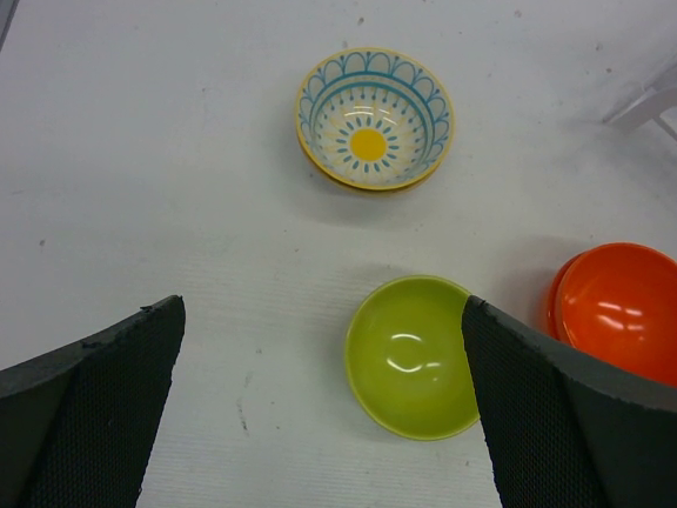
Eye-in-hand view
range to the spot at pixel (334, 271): 0.379 metres
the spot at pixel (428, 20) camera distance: 0.449 metres
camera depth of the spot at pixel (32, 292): 0.352 metres
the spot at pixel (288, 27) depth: 0.431 metres
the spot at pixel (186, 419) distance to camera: 0.341 metres
